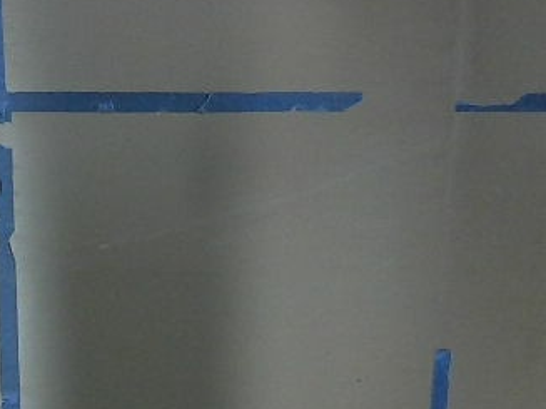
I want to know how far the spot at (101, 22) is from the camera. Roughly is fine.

38 cm

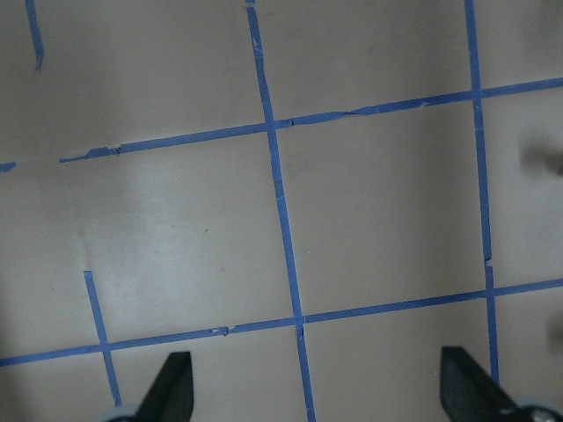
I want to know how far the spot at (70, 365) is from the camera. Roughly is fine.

52 cm

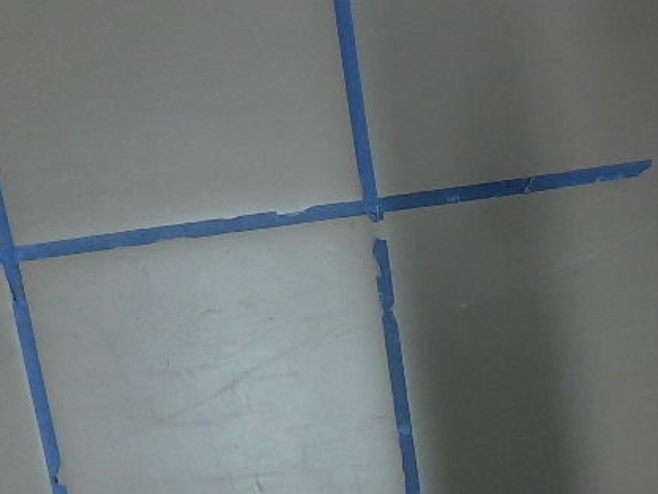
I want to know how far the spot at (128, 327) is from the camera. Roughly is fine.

51 cm

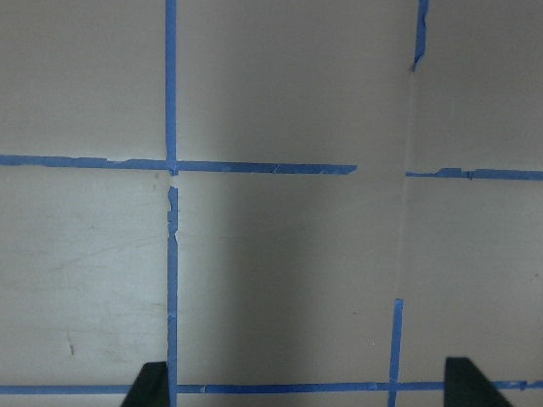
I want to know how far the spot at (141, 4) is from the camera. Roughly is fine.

43 cm

